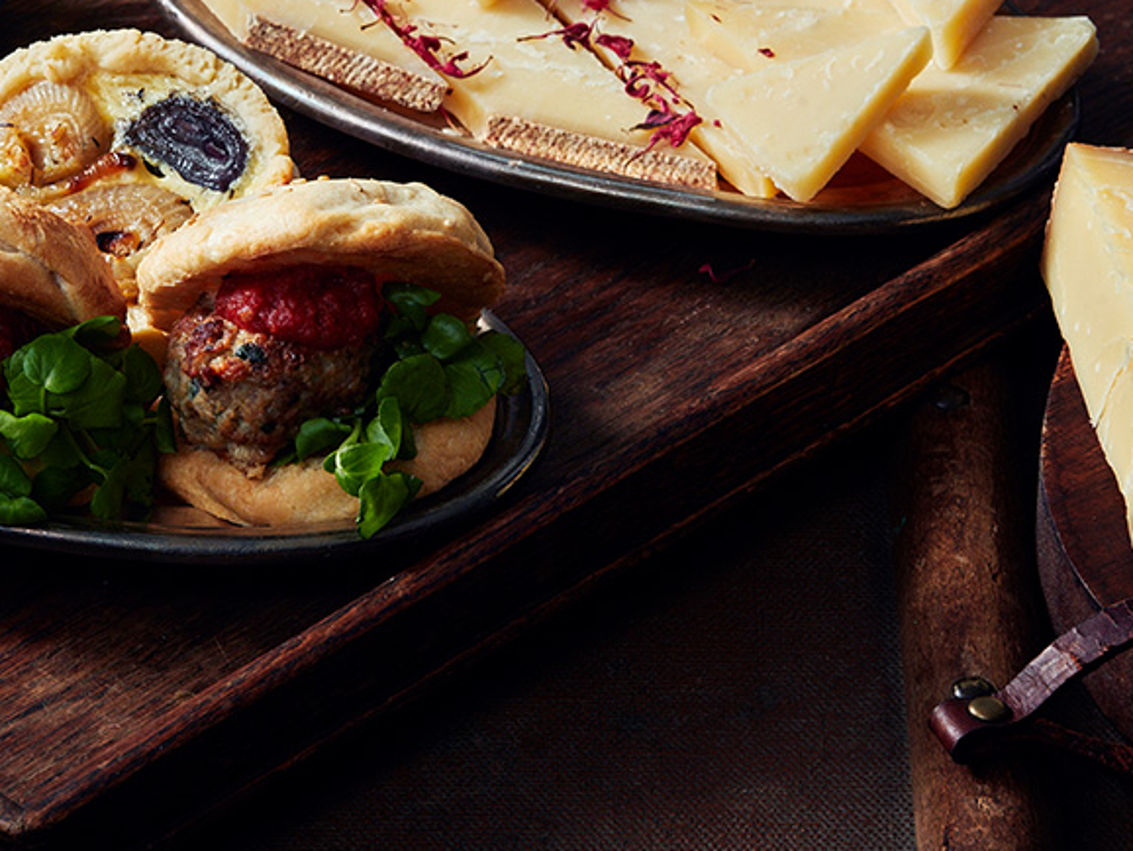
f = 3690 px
The actual distance between the oval metal platter near (153, 536) and the meatball slider near (324, 350) is close to 5.0 cm.
The actual distance between the surface at (863, 230) and the surface at (97, 618) is close to 19.1 cm.
The actual distance between the surface at (1010, 67) and the surface at (371, 475) is close to 19.4 cm.
The meatball slider near (324, 350) appears at a camera distance of 74.5 cm.
From where the picture was taken, the oval metal platter near (153, 536) is about 73.6 cm away.
From the viewpoint of this photo, the surface at (371, 475) is 73.5 cm away.
